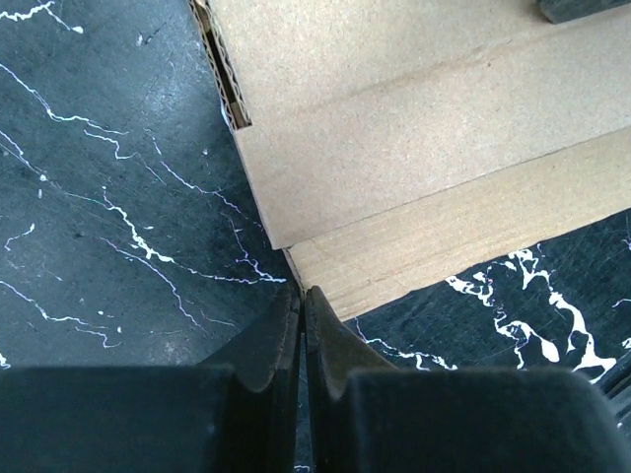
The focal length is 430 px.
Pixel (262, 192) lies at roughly 4.0 in from the camera.
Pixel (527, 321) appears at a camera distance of 7.5 in.
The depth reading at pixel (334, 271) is 6.4 in.
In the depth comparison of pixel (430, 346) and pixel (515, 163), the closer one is pixel (515, 163).
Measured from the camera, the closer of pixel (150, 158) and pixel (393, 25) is pixel (393, 25).
